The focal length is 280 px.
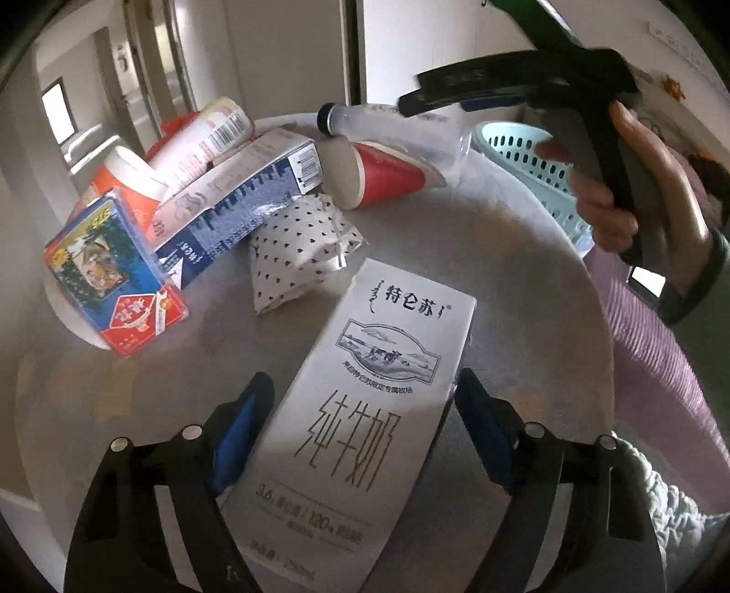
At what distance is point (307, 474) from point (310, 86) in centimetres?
79.6

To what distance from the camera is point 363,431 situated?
8.3 cm

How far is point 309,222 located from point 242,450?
0.422 ft

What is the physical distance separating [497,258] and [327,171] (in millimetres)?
135

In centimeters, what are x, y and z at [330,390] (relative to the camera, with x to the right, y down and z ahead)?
(-1.2, 2.9, 9.0)

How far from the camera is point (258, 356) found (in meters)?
0.134

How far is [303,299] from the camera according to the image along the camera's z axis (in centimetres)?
15.2

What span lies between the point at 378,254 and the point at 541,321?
0.109 metres

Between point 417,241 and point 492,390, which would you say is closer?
point 492,390

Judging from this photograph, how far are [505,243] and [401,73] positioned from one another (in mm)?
666

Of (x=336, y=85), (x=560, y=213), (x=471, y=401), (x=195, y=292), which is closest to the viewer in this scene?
(x=471, y=401)

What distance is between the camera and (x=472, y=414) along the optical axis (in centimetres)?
8.9

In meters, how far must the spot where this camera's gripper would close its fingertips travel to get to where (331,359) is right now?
0.039

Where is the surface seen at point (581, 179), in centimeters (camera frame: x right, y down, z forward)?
(13.3, -7.6, 12.2)

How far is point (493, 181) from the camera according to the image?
0.212 m

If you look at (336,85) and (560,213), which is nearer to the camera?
(560,213)

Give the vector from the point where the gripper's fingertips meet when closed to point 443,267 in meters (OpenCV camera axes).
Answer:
(0.048, -0.056, 0.035)

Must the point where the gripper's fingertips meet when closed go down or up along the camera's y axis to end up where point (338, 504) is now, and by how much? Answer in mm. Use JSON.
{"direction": "down", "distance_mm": 27}

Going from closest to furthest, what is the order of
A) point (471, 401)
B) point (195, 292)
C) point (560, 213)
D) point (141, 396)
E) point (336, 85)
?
point (471, 401) → point (141, 396) → point (195, 292) → point (560, 213) → point (336, 85)

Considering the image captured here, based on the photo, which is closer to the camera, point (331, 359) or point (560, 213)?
point (331, 359)

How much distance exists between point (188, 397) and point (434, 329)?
0.413 feet

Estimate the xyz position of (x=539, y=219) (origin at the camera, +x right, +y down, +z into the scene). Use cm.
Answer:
(14.2, -6.8, 19.0)

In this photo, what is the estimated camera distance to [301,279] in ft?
0.447

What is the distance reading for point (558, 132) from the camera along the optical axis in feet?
0.369

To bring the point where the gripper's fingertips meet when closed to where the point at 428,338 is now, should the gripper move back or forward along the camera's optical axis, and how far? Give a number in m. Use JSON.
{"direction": "back", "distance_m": 0.029}

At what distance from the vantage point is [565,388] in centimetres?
12.3

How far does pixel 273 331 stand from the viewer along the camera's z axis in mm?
141
